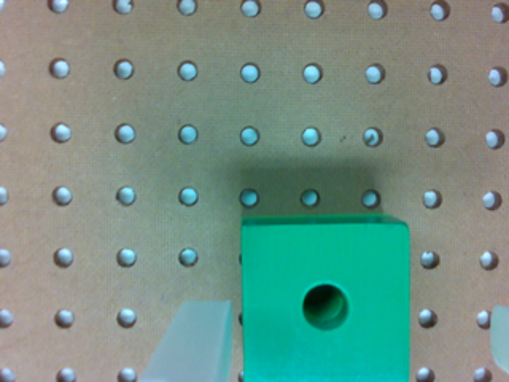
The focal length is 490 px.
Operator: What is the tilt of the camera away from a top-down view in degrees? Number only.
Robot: 5
